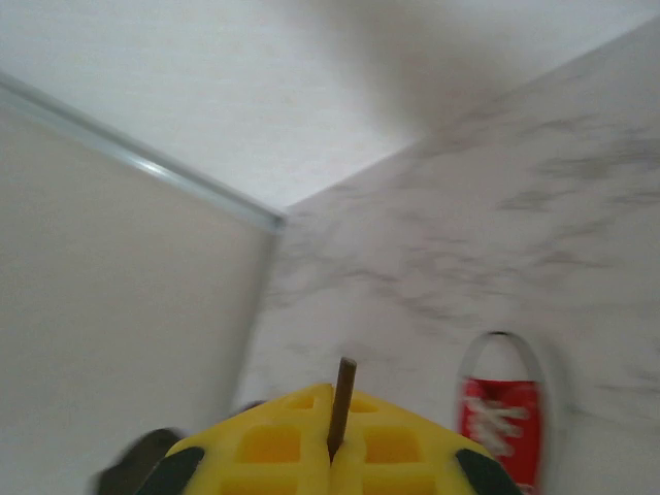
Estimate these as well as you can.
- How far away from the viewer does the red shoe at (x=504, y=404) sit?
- 13.2 inches
